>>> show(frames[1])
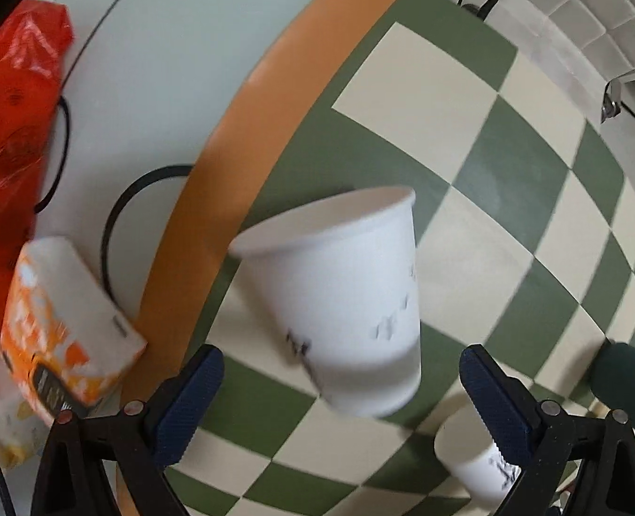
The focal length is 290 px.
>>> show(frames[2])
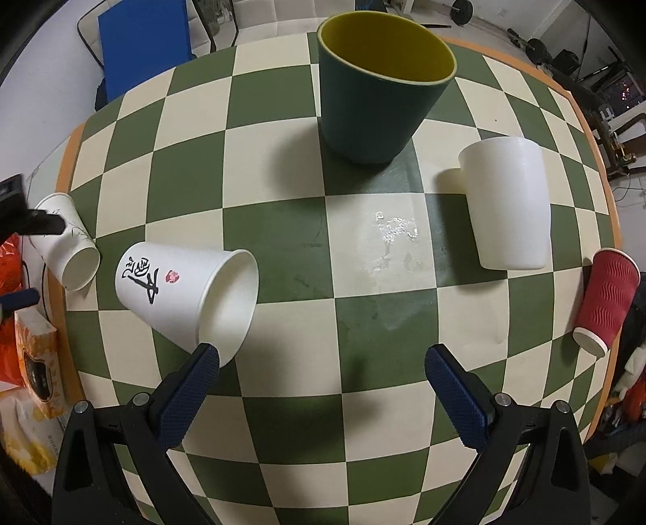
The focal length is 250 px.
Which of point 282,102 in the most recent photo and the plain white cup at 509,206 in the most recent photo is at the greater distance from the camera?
point 282,102 in the most recent photo
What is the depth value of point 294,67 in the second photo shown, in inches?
7.1 inches
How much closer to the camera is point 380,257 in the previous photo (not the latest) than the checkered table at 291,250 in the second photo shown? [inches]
3.0 inches
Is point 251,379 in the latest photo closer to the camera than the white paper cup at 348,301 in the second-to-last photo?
no
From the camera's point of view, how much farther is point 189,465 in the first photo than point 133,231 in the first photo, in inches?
1.2 inches
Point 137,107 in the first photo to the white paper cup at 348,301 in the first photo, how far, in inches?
6.9 inches
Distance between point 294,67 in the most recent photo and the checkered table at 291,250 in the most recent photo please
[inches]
7.3 inches
